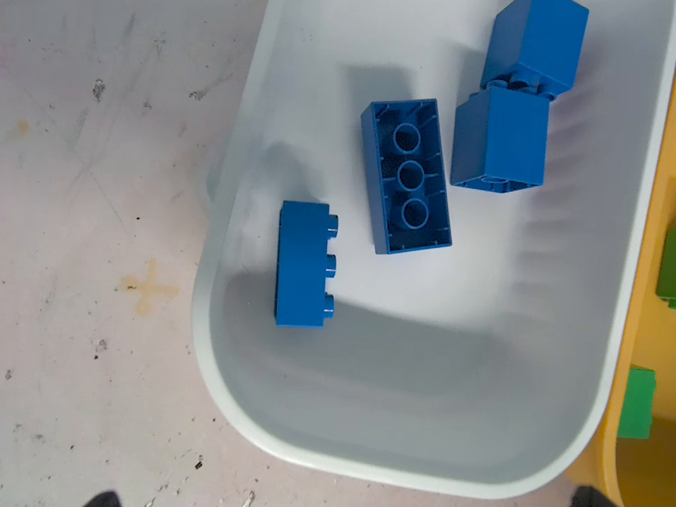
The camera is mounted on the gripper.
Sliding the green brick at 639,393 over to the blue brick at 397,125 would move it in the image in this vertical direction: up.
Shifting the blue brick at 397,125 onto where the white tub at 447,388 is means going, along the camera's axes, 1 inch to the right, 5 inches down and 1 inch forward.
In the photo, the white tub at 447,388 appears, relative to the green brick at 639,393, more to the left.
